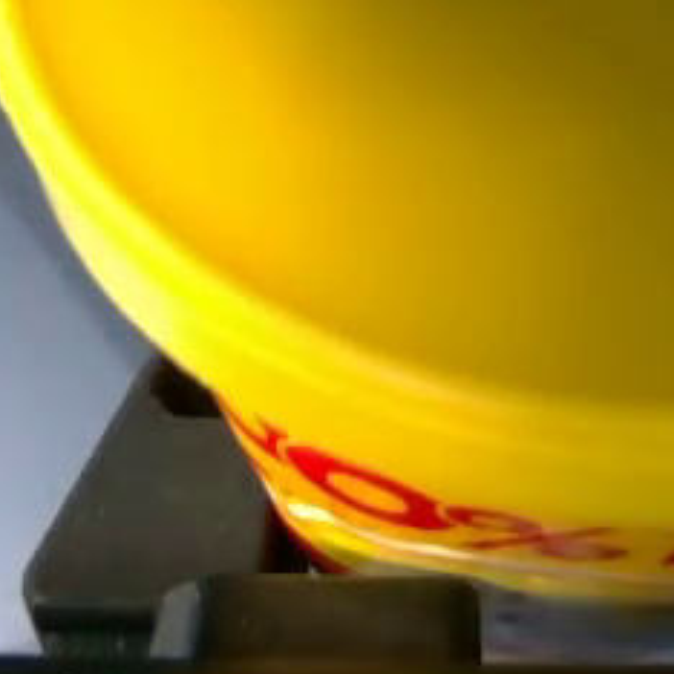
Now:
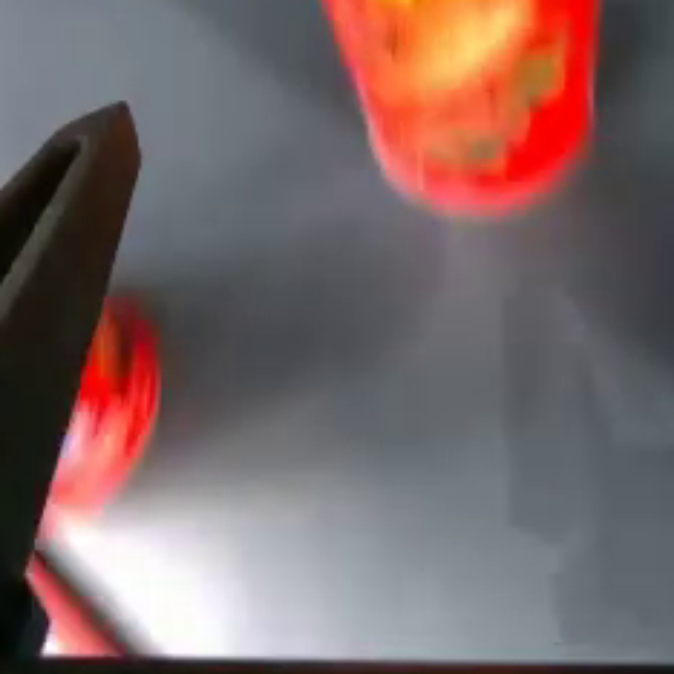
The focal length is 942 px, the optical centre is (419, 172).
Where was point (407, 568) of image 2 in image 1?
out of view
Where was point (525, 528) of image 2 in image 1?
out of view
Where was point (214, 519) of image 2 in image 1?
out of view
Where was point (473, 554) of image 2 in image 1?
out of view
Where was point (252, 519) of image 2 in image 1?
out of view
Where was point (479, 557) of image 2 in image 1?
out of view
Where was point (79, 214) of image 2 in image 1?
on the gripper
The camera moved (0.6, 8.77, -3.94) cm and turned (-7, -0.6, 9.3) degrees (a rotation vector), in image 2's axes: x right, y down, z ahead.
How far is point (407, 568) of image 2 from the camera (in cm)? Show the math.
Match in image 1: out of view, so can't triangulate
Depth ≈ 23.0 cm
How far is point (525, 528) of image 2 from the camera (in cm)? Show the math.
Match in image 1: out of view, so can't triangulate
Depth ≈ 23.2 cm
